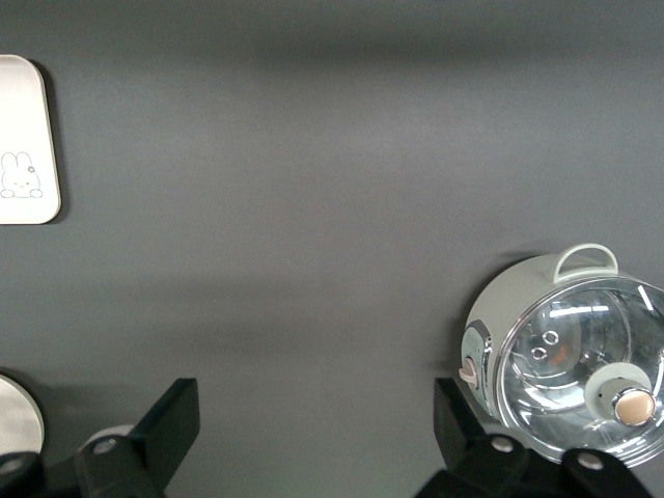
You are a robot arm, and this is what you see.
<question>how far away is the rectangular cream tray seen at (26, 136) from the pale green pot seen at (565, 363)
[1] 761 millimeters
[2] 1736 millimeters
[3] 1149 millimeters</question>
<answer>[1] 761 millimeters</answer>
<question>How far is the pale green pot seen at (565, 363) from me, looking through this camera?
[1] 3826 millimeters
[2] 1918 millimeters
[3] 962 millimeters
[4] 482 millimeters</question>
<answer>[4] 482 millimeters</answer>
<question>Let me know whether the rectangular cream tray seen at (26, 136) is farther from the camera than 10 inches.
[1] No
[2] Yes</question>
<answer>[2] Yes</answer>
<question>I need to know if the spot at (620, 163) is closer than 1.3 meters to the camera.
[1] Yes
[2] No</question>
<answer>[1] Yes</answer>
